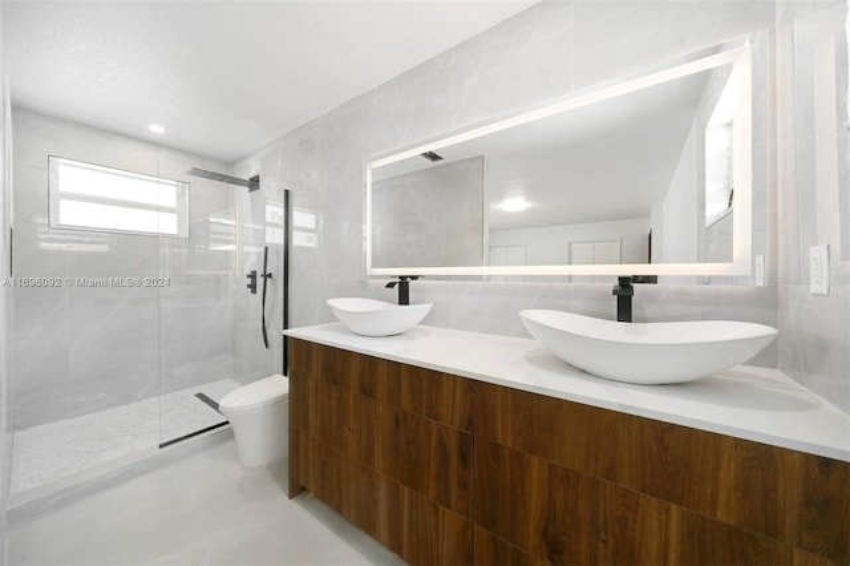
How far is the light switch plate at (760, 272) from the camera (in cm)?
90.6
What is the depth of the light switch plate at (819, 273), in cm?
71.3
